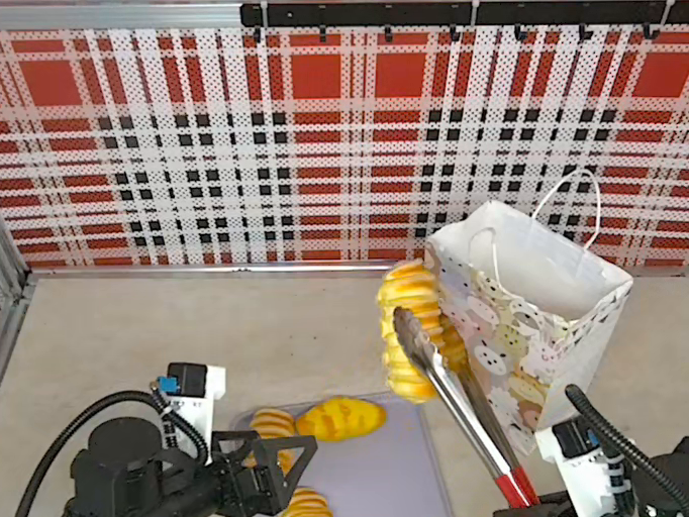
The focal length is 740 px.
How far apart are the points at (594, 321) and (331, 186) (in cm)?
48.6
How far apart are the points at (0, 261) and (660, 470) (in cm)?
104.6
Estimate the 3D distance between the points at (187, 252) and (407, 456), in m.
0.549
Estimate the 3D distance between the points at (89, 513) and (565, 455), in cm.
39.1
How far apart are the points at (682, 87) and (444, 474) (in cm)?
62.4
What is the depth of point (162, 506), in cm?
62.7
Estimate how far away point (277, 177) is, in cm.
115.3
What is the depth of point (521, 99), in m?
1.044
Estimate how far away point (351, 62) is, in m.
0.992
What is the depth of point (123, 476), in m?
0.560
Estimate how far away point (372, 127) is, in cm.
108.1
